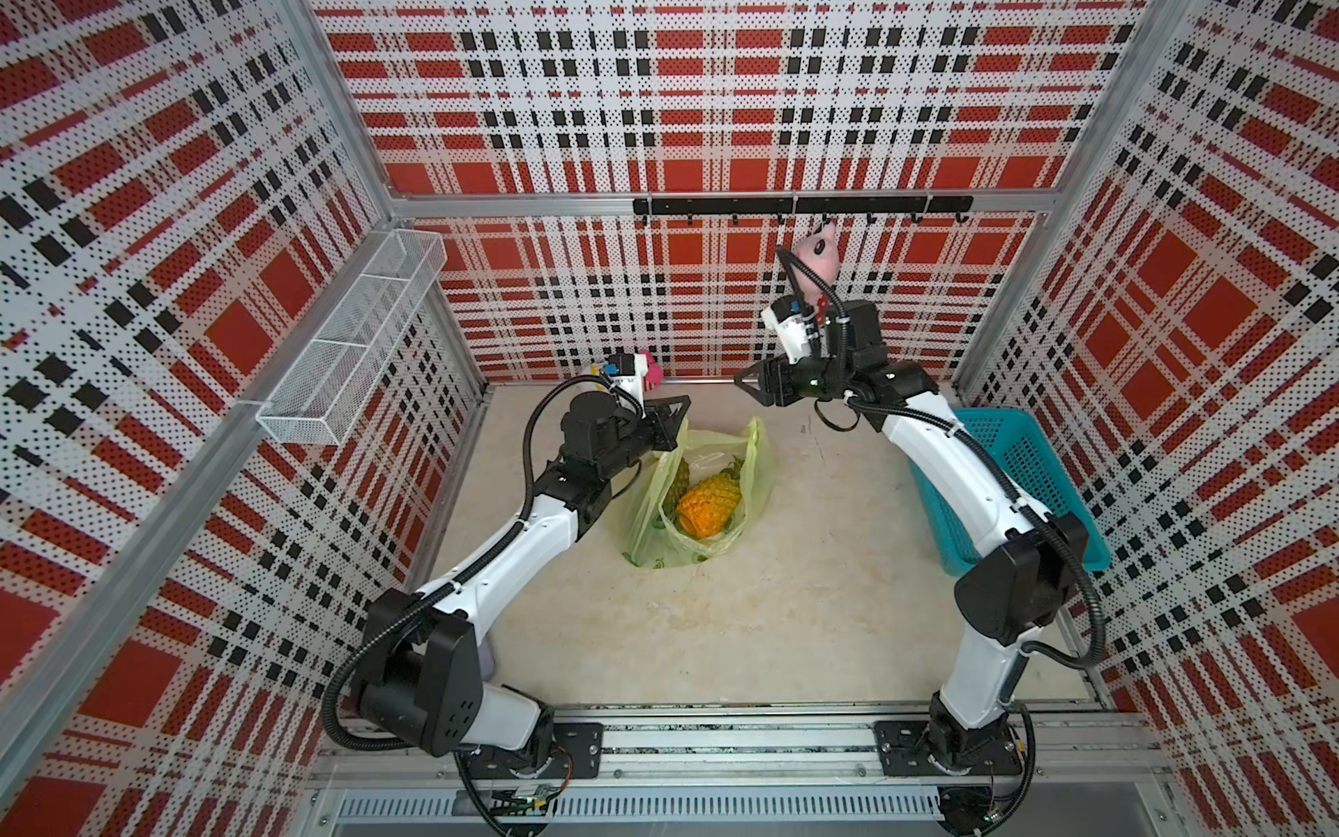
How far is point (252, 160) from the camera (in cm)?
65.2
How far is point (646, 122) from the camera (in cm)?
82.6
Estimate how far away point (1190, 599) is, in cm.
69.9
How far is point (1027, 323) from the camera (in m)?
1.041
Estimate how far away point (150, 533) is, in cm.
51.0
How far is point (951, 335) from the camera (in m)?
1.186
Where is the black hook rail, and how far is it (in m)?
(824, 205), 0.903 m
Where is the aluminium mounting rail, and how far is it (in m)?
(662, 766), 0.748 m
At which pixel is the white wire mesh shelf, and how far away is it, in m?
(321, 397), 0.698 m
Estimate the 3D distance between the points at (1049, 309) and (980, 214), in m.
0.225
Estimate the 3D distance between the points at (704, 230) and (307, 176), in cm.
62.7
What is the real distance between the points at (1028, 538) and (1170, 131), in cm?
67.9
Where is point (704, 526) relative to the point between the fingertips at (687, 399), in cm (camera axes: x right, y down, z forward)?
2.6, 21.9, 12.1
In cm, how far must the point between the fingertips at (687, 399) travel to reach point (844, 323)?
26.9
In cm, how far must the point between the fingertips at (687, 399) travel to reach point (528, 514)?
31.8
